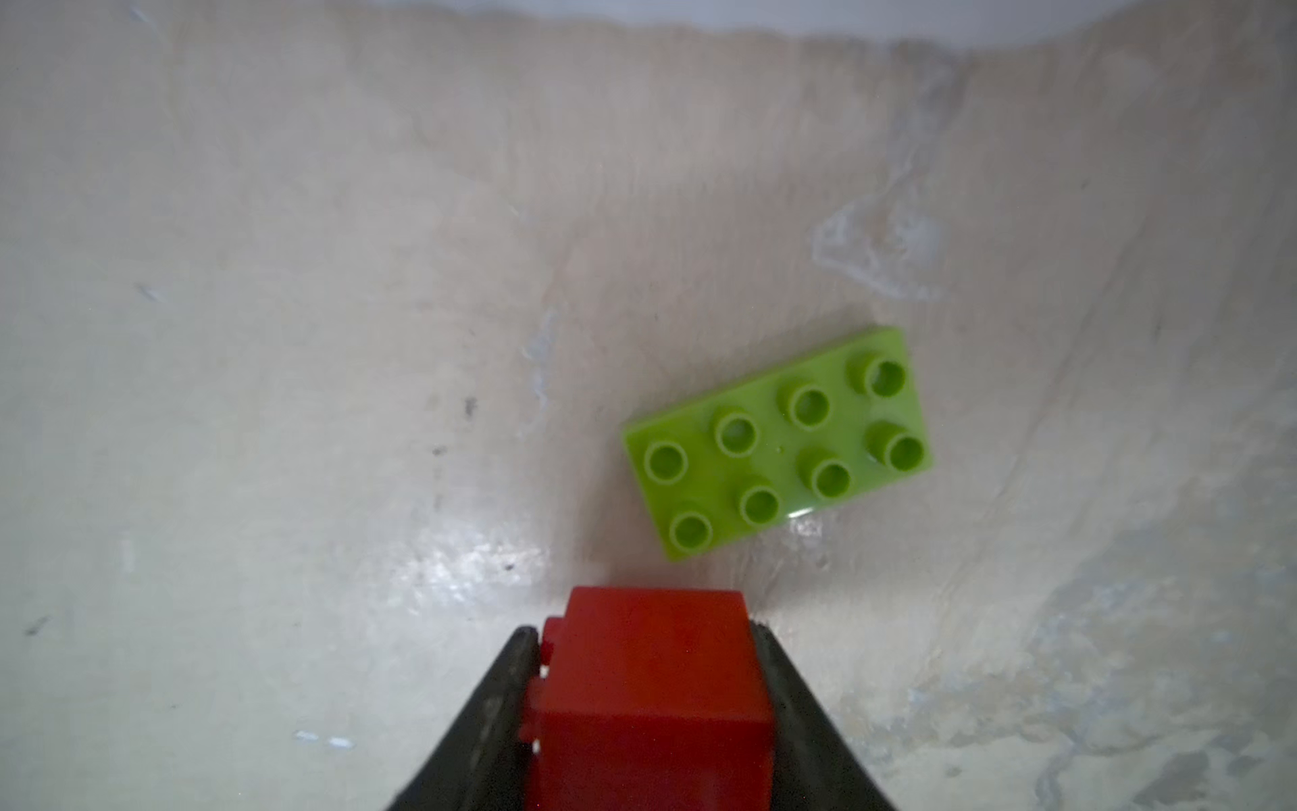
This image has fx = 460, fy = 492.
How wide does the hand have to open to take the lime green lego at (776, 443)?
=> 3.1 cm.
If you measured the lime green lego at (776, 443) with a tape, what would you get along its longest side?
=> 6.3 cm.
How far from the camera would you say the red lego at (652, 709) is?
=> 7.3 cm.
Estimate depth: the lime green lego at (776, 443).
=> 10.1 cm.
